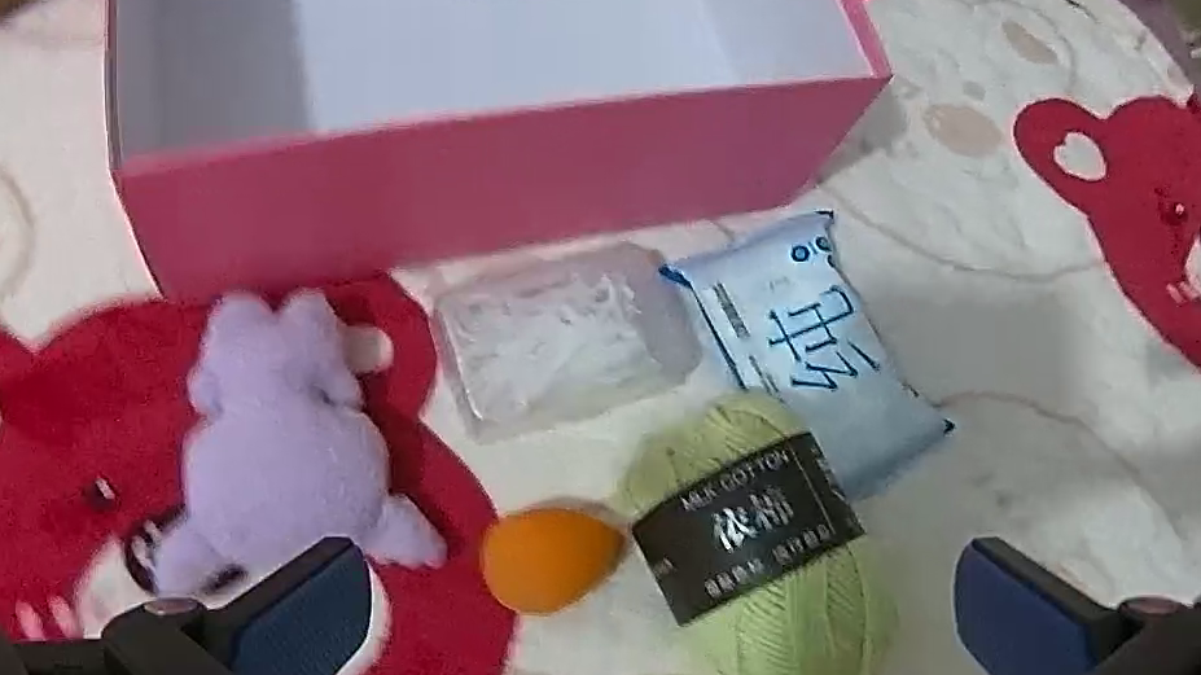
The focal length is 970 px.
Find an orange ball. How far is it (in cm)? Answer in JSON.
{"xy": [548, 557], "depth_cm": 34.3}
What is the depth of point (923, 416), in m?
0.409
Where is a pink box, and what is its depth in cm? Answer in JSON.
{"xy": [502, 157], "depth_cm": 33.1}
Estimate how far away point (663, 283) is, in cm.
42.4
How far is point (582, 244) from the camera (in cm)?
42.5
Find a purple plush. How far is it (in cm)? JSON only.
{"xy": [285, 433], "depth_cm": 32.5}
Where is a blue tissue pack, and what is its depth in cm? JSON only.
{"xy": [806, 346], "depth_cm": 41.2}
